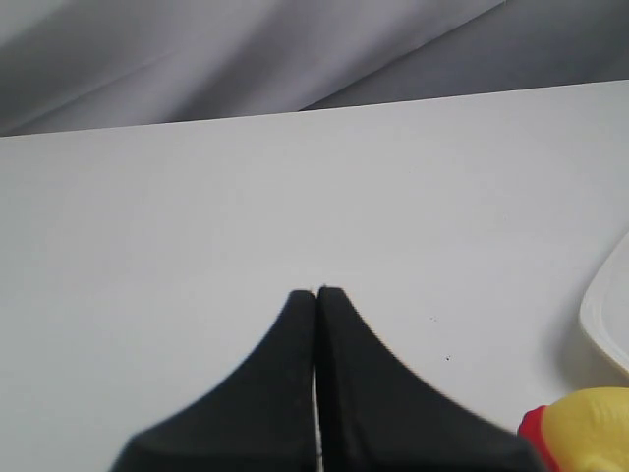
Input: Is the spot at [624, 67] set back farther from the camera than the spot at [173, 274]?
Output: Yes.
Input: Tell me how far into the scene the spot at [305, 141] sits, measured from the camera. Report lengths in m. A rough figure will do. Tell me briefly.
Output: The depth is 0.60 m.
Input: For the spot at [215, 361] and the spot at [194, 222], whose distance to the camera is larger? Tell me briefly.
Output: The farther one is the spot at [194, 222].
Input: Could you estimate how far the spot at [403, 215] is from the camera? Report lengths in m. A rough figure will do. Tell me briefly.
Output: It's 0.45 m away.
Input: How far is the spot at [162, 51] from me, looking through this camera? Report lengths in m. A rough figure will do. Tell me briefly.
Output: Close to 0.89 m.
